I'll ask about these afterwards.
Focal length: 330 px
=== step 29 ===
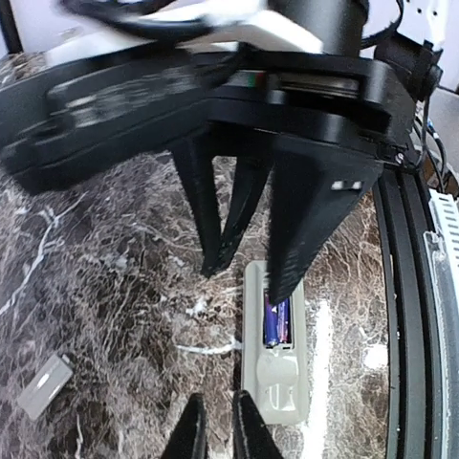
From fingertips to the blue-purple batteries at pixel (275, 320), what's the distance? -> 151 millimeters.
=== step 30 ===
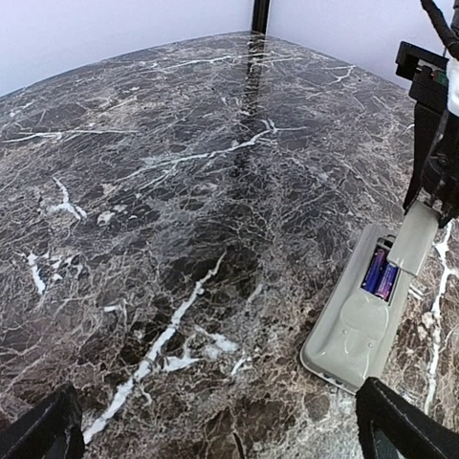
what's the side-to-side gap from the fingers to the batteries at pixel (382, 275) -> Right 109 millimeters.
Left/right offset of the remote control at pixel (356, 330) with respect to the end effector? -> Right 78 millimeters.
